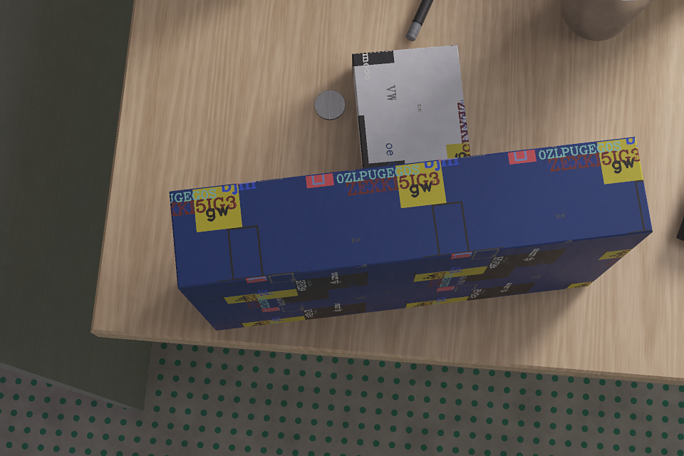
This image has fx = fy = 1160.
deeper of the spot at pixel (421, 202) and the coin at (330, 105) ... The coin at (330, 105)
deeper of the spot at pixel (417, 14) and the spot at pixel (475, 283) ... The spot at pixel (417, 14)
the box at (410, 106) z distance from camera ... 80.9 cm
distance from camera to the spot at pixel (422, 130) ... 80.5 cm
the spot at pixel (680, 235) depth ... 80.4 cm
